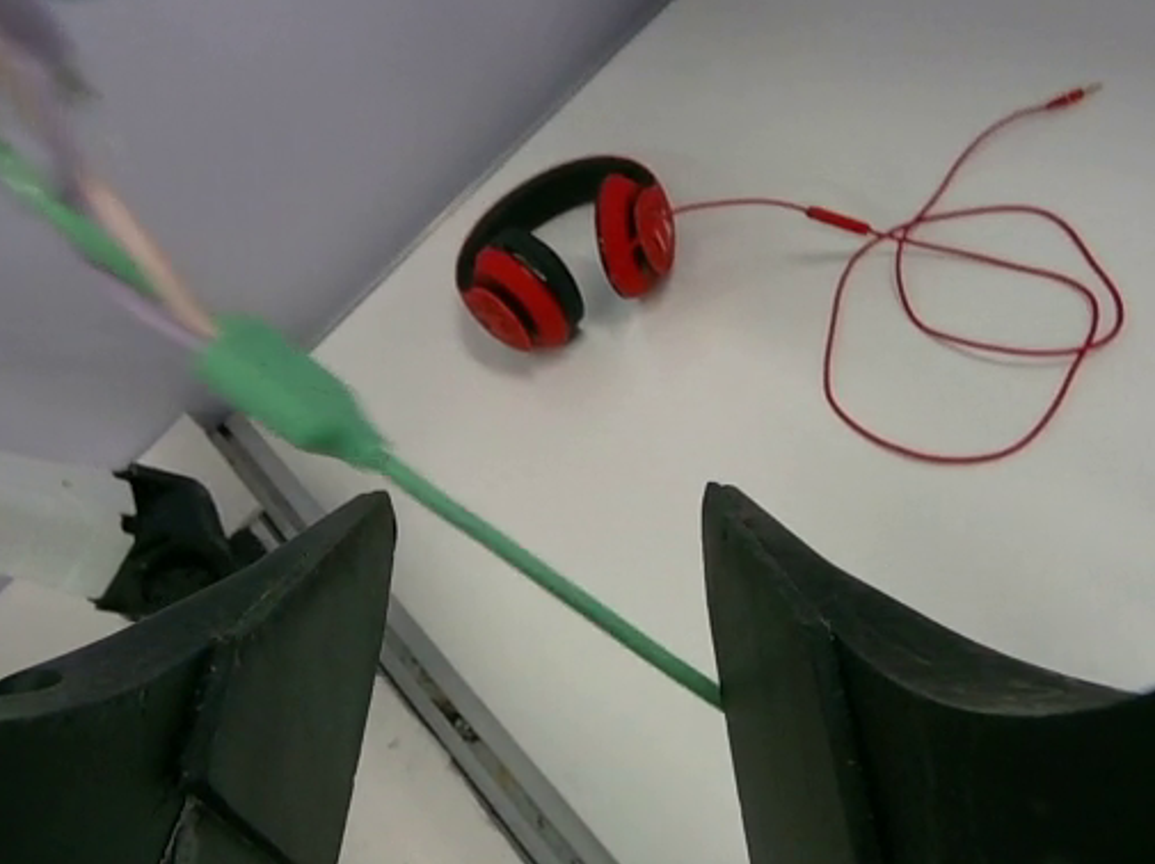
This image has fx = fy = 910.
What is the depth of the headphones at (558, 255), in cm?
64.3
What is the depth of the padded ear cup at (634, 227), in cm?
61.4
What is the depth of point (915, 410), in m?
0.51
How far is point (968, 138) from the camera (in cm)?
61.5
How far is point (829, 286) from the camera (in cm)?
59.2
